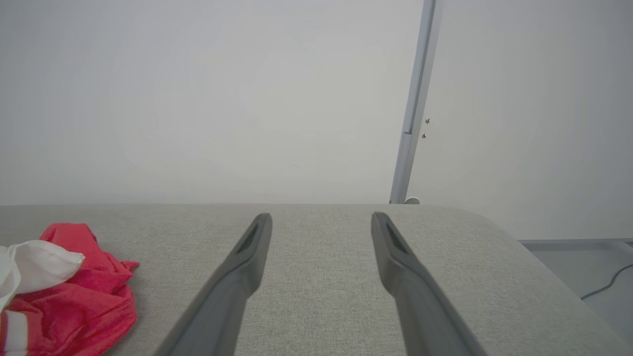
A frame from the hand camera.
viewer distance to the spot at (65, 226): 270mm
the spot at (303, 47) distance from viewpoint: 502mm
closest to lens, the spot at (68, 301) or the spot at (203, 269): The spot at (68, 301)
